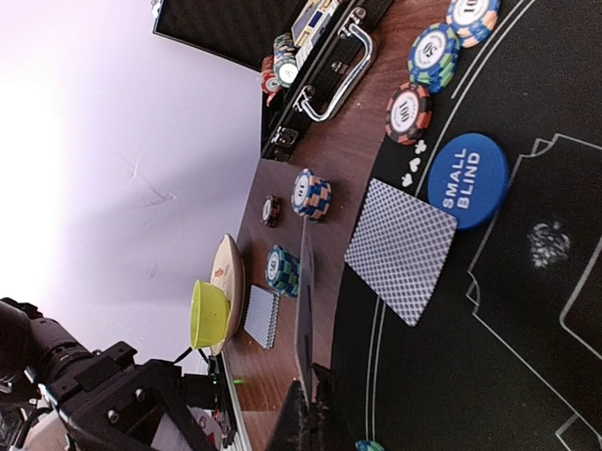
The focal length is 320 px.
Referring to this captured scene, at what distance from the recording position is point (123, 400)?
0.425ft

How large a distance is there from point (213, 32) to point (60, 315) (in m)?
0.66

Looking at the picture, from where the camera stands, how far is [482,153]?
0.13 m

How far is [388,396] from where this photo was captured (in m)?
0.16

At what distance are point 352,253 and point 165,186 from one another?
44.3 cm

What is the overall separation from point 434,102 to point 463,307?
4.64 inches

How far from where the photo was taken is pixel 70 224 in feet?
1.64

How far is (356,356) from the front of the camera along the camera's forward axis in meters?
0.19

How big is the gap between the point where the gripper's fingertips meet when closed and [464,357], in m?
0.08

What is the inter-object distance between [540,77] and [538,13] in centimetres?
3.9

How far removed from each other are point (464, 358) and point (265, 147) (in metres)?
0.31

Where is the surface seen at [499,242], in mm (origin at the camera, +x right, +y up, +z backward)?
(84, -9, -121)

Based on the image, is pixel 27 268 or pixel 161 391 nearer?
pixel 161 391

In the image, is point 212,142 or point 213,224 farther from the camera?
point 213,224

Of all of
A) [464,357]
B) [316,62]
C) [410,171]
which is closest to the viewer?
[464,357]

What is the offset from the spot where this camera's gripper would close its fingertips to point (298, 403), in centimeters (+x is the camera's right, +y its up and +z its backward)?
(-0.3, 0.6, 1.6)

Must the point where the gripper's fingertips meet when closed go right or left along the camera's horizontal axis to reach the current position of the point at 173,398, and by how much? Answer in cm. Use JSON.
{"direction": "left", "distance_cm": 7.3}

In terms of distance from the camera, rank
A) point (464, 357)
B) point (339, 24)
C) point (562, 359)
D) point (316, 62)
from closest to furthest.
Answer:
point (562, 359) → point (464, 357) → point (339, 24) → point (316, 62)

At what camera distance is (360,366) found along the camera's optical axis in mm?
188

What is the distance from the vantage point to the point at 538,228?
0.10 metres

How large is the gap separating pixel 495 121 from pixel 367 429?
7.39 inches

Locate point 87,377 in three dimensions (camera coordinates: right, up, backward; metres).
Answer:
(-0.121, -0.086, -0.134)

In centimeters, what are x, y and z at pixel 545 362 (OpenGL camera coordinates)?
(9.0, -5.2, -8.8)

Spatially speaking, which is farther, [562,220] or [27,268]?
[27,268]

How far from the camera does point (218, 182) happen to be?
1.889 ft

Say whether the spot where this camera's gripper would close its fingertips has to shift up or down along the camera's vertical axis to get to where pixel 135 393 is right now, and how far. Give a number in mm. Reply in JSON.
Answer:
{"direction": "down", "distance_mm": 36}

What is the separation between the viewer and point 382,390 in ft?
0.54
